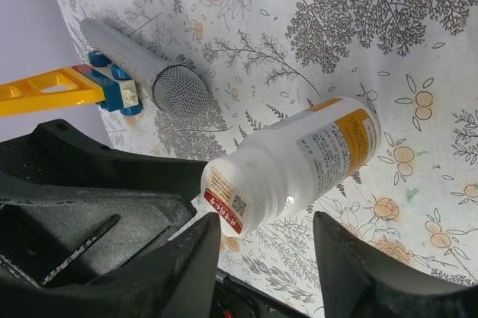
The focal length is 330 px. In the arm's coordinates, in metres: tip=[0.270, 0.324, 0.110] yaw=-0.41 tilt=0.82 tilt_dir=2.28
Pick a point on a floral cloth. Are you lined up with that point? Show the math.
Floral cloth: at (463, 200)
Going straight down, the gripper lands at: (315, 188)
Error right in the image ≈ 0.055 m
Error up in the image ≈ -0.018 m
Image right, in the arm's axes = (cos(yaw), sin(yaw)) = (cos(-0.41), sin(-0.41)) = (0.917, -0.399)
Image up, in the arm's axes = (-sin(yaw), cos(yaw)) = (0.399, 0.917)
Move = error right × image right + error up × image up = 0.055 × (0.917, -0.399) + (-0.018) × (0.399, 0.917) = (0.043, -0.038) m
Target = tip + move = (0.270, 0.324) + (0.043, -0.038) = (0.313, 0.286) m
Length of the move = √(0.043² + (-0.038)²) = 0.057 m
Lined up (within 0.02 m)? 0.057 ≥ 0.02, so no
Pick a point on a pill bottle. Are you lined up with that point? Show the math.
Pill bottle: at (295, 157)
Going straight down, the gripper lands at: (315, 188)
Error right in the image ≈ -0.010 m
Error up in the image ≈ 0.018 m
Image right, in the arm's axes = (cos(yaw), sin(yaw)) = (cos(-0.41), sin(-0.41)) = (0.917, -0.399)
Image up, in the arm's axes = (-sin(yaw), cos(yaw)) = (0.399, 0.917)
Move = error right × image right + error up × image up = -0.010 × (0.917, -0.399) + 0.018 × (0.399, 0.917) = (-0.002, 0.020) m
Target = tip + move = (0.270, 0.324) + (-0.002, 0.020) = (0.268, 0.344) m
Length of the move = √((-0.002)² + 0.020²) = 0.02010 m
Lined up (within 0.02 m)? 0.02010 ≥ 0.02, so no
